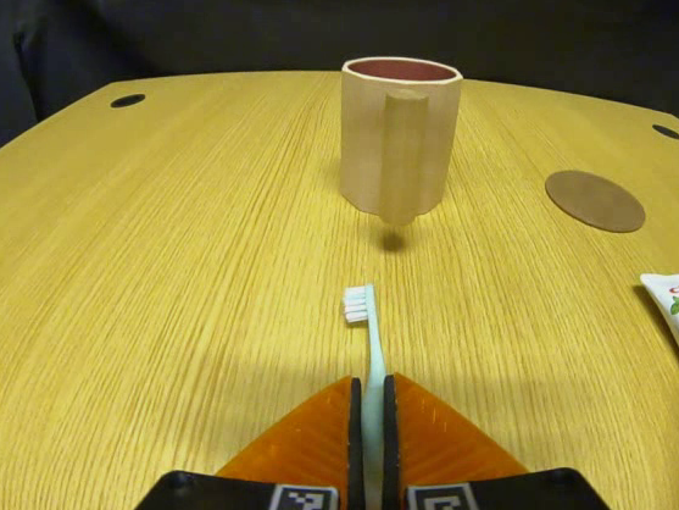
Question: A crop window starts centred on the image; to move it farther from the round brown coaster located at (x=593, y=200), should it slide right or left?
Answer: left

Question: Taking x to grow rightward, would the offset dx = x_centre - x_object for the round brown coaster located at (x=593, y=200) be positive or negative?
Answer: negative

